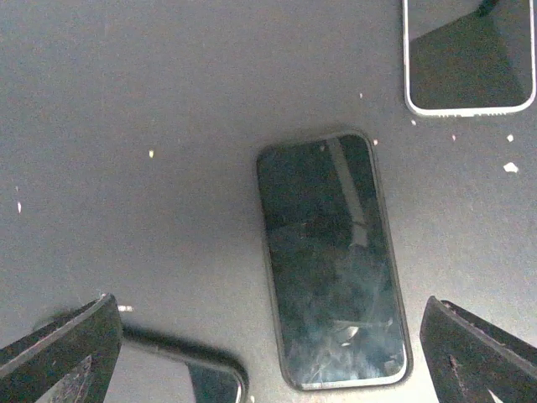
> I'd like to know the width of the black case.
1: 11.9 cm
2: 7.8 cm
2: 7.8 cm
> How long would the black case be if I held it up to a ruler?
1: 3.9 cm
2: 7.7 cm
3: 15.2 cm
3: 15.2 cm
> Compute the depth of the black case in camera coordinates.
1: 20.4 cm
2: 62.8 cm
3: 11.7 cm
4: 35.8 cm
1: 20.4 cm
